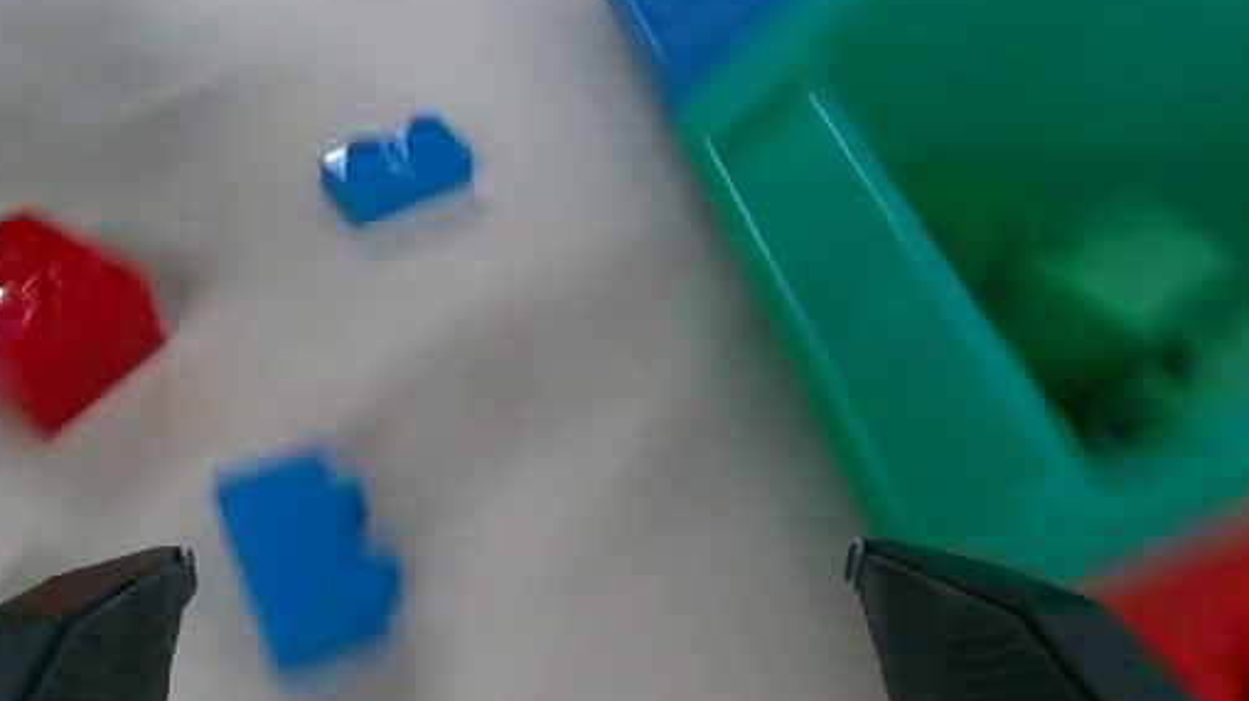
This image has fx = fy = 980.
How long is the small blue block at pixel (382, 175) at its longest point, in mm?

Approximately 32 mm.

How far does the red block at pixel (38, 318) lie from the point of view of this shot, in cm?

The camera is 17.0 cm from the red block at pixel (38, 318).

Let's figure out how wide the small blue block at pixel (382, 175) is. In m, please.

Looks like 0.017 m.

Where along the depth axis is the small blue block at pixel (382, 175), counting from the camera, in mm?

Somewhere near 211 mm.

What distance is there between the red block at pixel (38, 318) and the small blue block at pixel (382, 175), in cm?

Somewhere around 8.0 cm.

